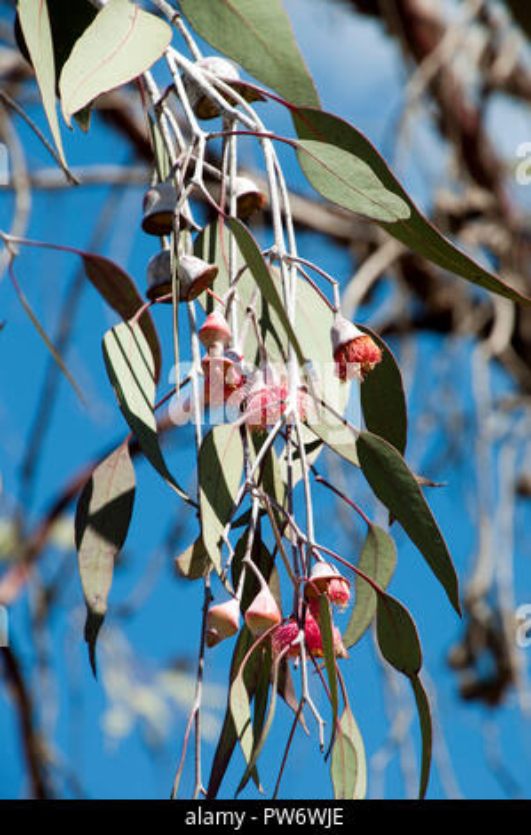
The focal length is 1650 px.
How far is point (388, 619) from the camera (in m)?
0.698
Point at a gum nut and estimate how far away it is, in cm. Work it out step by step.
Location: (198, 93)
Edge pixels: (196, 114), (222, 59)
Span in pixels = √((222 - 196)² + (114 - 59)²) = 61 px
Physical span ≈ 2.7 cm
Depth = focal length · physical span / span in pixels = 1650 · 2.7 / 61 = 73.0 cm
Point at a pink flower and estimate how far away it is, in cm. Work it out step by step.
Location: (309, 638)
Edge pixels: (274, 635), (341, 642)
Span in pixels = √((341 - 274)² + (642 - 635)²) = 67 px
Physical span ≈ 2.7 cm
Depth = focal length · physical span / span in pixels = 1650 · 2.7 / 67 = 66.5 cm
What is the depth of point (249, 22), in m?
0.721
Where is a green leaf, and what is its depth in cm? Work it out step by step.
Location: (103, 533)
Edge pixels: (95, 674), (121, 445)
Span in pixels = √((121 - 95)² + (674 - 445)²) = 230 px
Physical span ≈ 10.2 cm
Depth = focal length · physical span / span in pixels = 1650 · 10.2 / 230 = 73.2 cm
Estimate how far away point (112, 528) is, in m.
0.729
